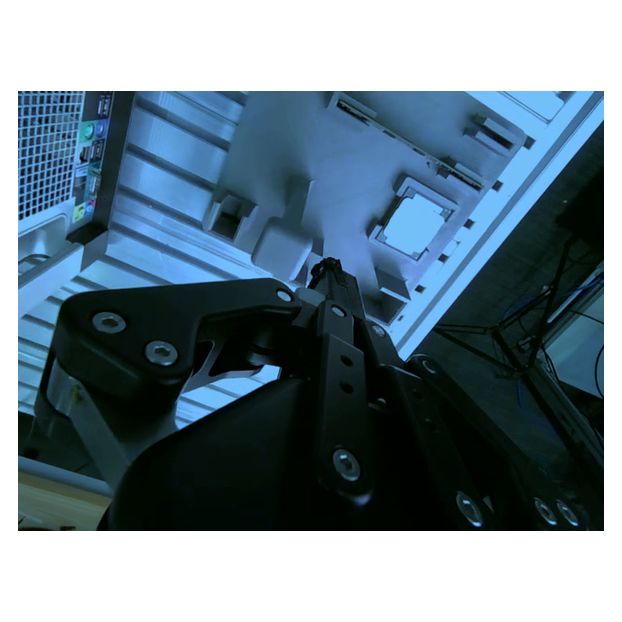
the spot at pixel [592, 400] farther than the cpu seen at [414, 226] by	1.150 m.
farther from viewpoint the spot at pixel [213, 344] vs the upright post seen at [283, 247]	The upright post seen at [283, 247].
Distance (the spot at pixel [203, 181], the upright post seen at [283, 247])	0.172 m.
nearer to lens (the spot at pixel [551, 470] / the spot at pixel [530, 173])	The spot at pixel [530, 173].
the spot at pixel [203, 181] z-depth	0.332 m.
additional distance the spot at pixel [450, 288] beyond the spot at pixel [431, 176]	0.065 m.
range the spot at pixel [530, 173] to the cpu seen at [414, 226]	0.112 m.
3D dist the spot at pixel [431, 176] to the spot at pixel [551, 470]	2.114 m.
